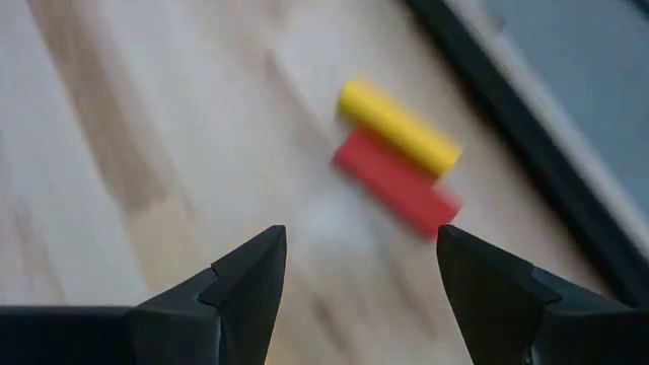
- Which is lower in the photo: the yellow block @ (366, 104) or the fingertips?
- the fingertips
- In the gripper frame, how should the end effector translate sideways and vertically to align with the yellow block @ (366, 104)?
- 1 cm right / 3 cm up
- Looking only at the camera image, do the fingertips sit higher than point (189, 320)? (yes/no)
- yes
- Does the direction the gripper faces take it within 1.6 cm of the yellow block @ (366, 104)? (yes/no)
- no
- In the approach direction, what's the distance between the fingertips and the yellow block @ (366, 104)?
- approx. 10 cm
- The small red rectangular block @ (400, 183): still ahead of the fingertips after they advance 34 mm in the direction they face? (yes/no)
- yes
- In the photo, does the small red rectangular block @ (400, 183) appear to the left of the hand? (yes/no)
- no
